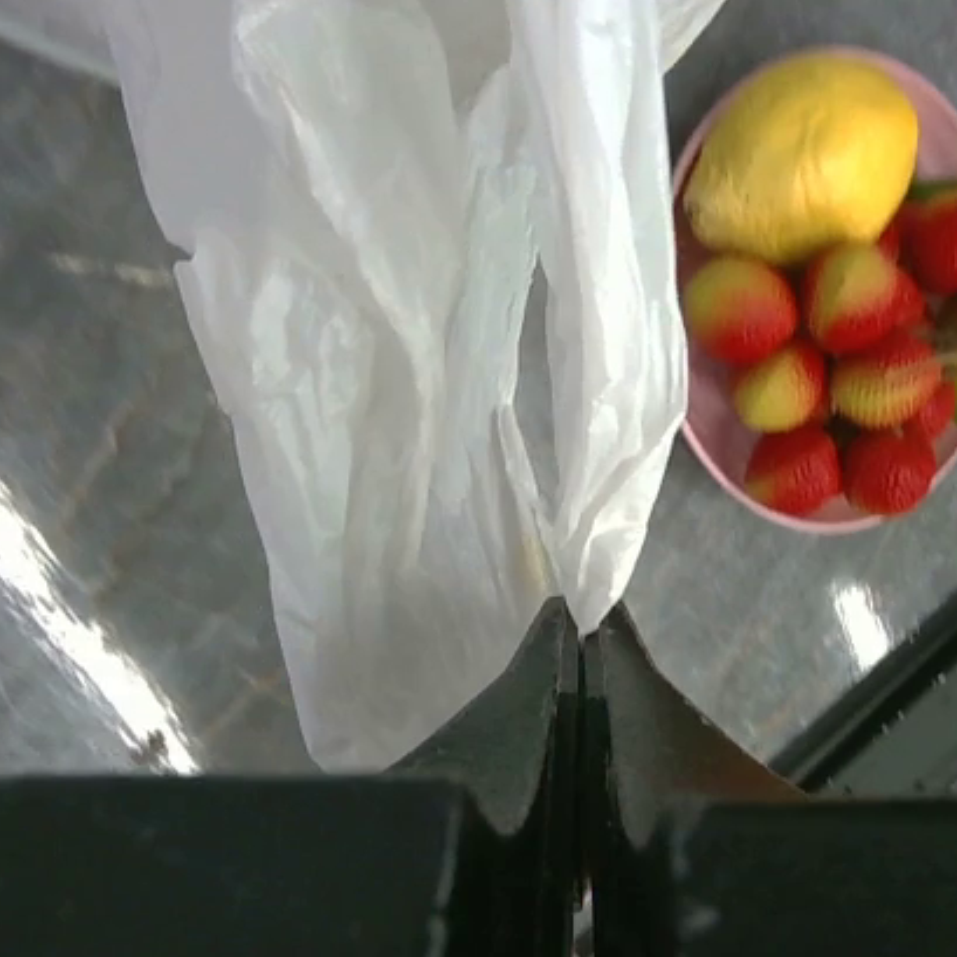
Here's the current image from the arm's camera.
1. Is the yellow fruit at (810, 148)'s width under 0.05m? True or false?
false
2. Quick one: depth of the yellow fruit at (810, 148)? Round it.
about 0.31m
